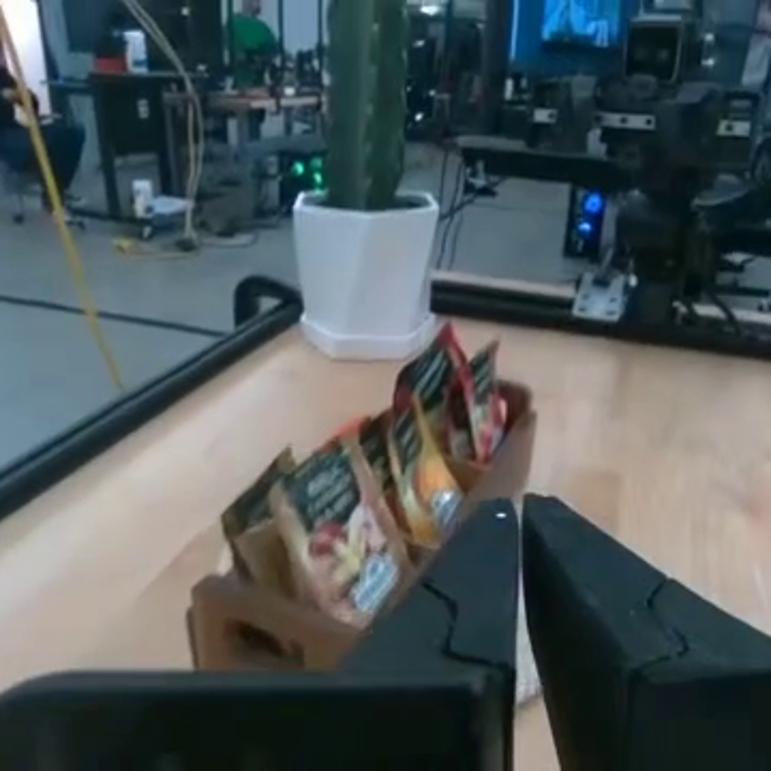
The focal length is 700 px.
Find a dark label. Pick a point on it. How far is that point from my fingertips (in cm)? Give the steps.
Where the fingertips would meet: at (511, 513), depth ≈ 11.0 cm
Dark label: at (324, 491), depth ≈ 28.6 cm
Ahead = object depth − fingertip depth = 28.6 − 11.0 = 17.6 cm
Right of the fingertips ≈ -6.0 cm
Down from the fingertips ≈ 2.2 cm
Distance = √(ahead² + right² + down²) = √(17.6² + (-6.0)² + 2.2²) = 18.7 cm
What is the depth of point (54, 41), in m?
4.16
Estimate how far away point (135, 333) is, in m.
2.92
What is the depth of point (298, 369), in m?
0.62
